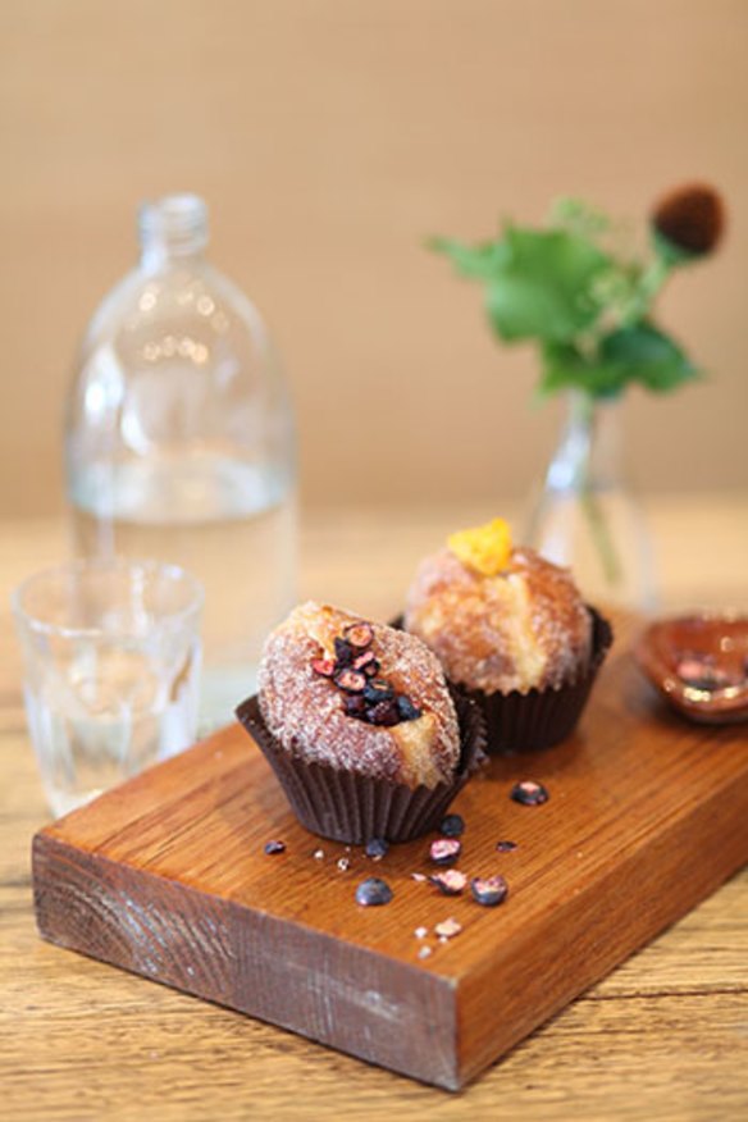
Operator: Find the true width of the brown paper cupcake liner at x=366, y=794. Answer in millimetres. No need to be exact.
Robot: 64
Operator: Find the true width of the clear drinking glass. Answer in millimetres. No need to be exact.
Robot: 70
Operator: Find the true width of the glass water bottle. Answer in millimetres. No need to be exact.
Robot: 102
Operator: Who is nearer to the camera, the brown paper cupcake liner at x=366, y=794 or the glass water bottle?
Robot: brown paper cupcake liner
